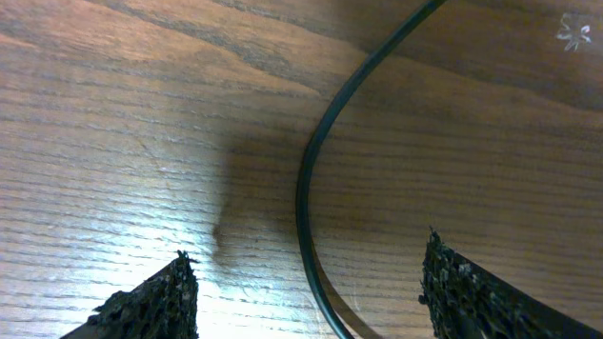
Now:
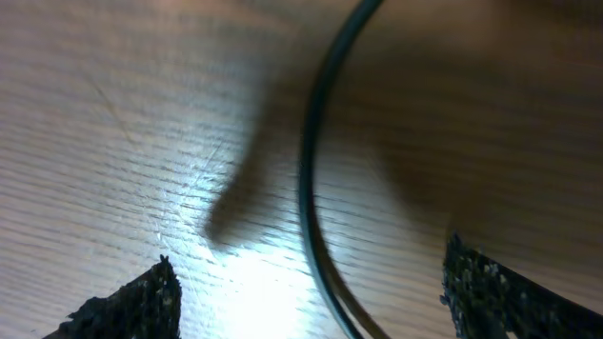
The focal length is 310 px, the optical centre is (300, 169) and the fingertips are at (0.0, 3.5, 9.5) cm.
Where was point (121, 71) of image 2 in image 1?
[165, 130]
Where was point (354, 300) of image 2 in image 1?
[348, 310]
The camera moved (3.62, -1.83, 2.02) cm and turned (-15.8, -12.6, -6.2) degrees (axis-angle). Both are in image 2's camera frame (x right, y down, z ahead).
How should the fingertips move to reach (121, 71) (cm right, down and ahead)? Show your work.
Same point in image 1: (165, 130)
Lens distortion: small
Without the rotation = (165, 130) rotated by (15.8, 12.6, 6.2) degrees = (243, 32)
Disparity in x = 243 - 121 = 122 px
Pixels from centre = 243 - 300 = -57 px
Depth = (focal length * move right - pixels from centre * move ahead) / disparity = (310 * 3.62 - (-57) * 2.02) / 122 = (1122.2 - (-115.14)) / 122 = 1237.34 / 122 = 10.1 cm
Right of the camera = (x - centre x) * depth / focal length = (121 - 300) * 10.1 / 310 = -5.8 cm
Down from the camera = (y - centre y) * depth / focal length = (71 - 169) * 10.1 / 310 = -3.2 cm
Offset = (right, down, depth) - fingertips = (-5.8, -3.2, 10.1) - (0.0, 3.5, 9.5) = (-5.8, -6.7, 0.6) cm
Would closing now pinch that exact spot? no
